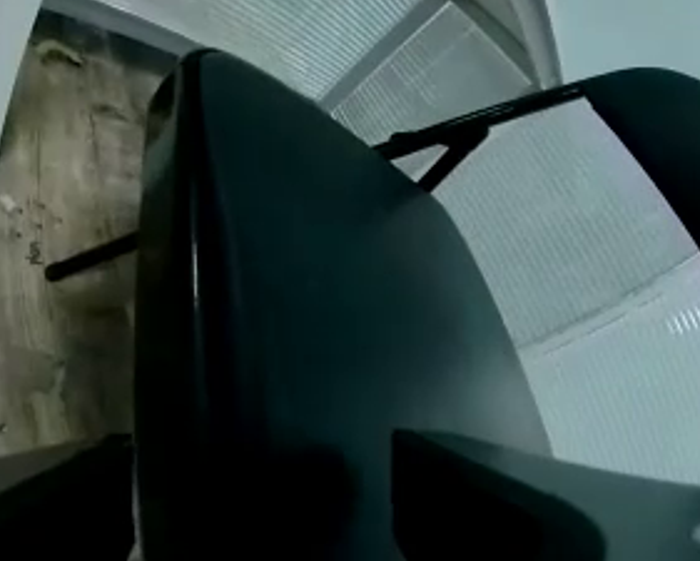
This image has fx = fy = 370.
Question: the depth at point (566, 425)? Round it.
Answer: 107 centimeters.

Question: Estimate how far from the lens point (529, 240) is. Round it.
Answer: 113 centimeters.

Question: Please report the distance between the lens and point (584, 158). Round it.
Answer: 103 centimeters.

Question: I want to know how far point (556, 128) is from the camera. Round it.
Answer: 107 centimeters.

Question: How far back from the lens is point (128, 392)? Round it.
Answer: 44 centimeters.

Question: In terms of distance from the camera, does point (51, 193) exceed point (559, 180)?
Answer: No.

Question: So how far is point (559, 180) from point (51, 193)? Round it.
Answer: 126 centimeters.

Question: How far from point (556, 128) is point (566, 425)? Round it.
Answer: 87 centimeters.

